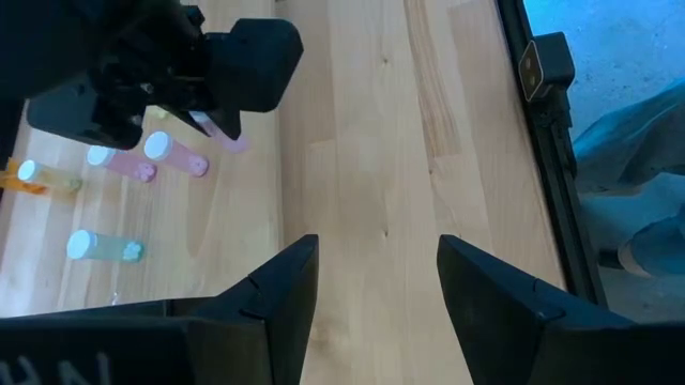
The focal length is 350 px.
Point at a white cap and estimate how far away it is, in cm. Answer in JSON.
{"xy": [161, 142], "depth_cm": 31.5}
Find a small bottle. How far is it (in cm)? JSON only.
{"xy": [91, 245], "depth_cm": 30.6}
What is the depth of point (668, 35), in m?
1.097
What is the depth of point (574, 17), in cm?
120.2
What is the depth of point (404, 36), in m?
0.400
